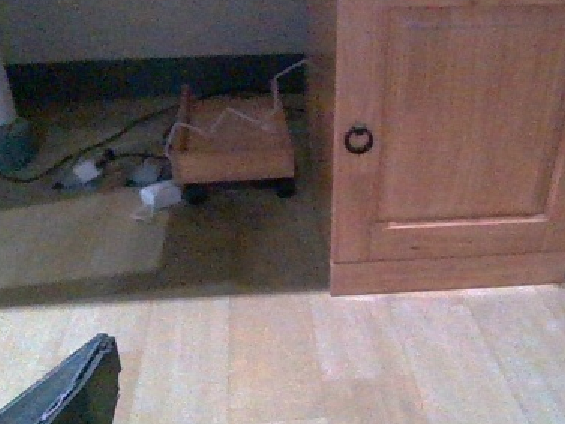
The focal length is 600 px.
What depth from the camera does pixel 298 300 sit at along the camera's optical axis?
0.978m

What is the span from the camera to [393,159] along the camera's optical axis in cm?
87.4

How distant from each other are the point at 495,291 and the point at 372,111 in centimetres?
37.3

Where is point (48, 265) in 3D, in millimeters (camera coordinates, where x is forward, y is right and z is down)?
(1104, -426, 99)

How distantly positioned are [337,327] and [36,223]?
689mm

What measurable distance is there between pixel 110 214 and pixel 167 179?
17.8 cm

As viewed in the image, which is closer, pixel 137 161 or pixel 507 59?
pixel 507 59

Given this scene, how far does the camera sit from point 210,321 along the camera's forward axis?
37.18 inches

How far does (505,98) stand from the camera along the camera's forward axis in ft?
2.729

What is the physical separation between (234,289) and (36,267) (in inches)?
14.90

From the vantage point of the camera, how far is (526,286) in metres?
0.967

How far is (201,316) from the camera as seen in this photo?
0.956 meters

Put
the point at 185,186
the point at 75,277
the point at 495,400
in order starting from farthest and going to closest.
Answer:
the point at 185,186
the point at 75,277
the point at 495,400

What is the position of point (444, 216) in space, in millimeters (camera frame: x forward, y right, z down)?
(920, 252, 7)

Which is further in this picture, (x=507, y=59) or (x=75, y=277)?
(x=75, y=277)

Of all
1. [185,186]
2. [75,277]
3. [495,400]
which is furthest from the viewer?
[185,186]

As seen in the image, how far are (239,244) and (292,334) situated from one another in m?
0.270

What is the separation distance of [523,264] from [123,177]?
89.4 centimetres

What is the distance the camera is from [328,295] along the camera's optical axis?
0.981 m

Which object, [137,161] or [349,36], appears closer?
[349,36]

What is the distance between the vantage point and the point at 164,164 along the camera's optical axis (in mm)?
1435

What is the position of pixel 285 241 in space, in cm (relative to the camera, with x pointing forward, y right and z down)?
(112.3, 0.6, 5.7)

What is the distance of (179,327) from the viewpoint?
938 millimetres
